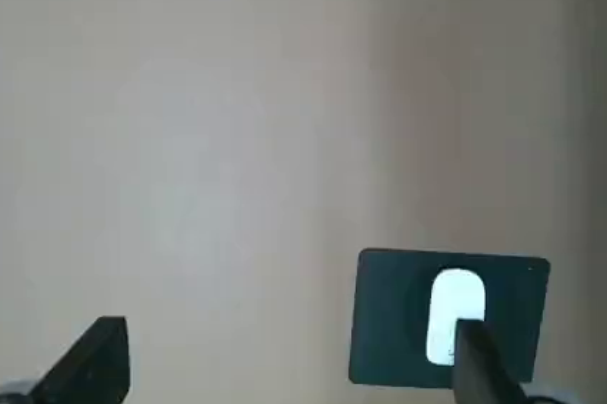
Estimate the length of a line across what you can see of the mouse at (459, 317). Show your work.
Actual size ≈ 5.4 cm
Edge pixels: (428, 314), (478, 319)
Size in the image = √((478 - 428)² + (319 - 314)²) = 50 px
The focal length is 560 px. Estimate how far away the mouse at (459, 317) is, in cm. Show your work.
Distance from the camera = focal length · actual size / size in the image = 560 · 5.4 / 50 = 60.5 cm
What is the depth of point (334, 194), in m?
0.58
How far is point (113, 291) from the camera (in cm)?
59.5
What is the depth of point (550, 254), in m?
0.59
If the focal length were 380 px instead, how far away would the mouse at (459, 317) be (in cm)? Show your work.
Distance from the camera = focal length · actual size / size in the image = 380 · 5.4 / 50 = 41.0 cm
